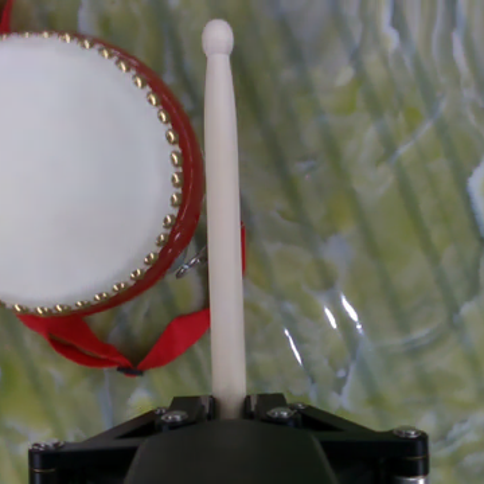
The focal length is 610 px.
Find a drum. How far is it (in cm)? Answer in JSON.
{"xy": [53, 168], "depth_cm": 34.9}
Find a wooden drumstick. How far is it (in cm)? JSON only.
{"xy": [225, 362], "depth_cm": 17.1}
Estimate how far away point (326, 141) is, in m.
0.457
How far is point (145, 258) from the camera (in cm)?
35.8
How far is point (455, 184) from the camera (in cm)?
45.9
